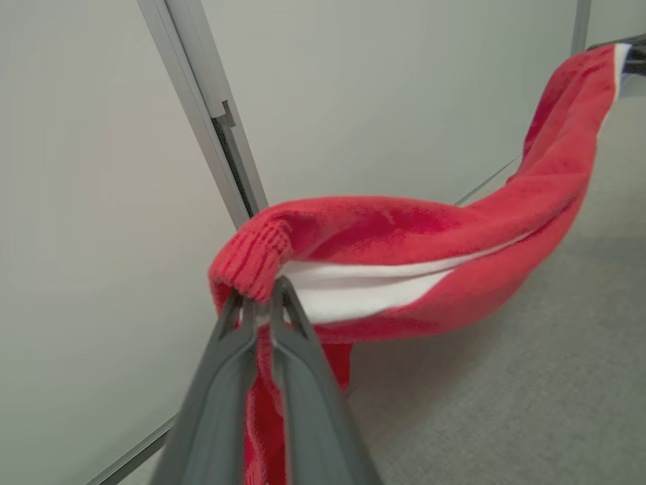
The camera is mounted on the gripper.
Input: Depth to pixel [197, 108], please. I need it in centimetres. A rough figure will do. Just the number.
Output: 43
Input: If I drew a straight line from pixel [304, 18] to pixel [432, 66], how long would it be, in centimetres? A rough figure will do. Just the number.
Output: 30
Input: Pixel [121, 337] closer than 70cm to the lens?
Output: yes
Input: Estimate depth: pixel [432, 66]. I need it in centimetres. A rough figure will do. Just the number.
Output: 69
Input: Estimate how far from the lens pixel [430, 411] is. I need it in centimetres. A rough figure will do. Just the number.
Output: 23
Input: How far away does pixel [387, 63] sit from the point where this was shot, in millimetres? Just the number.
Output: 613
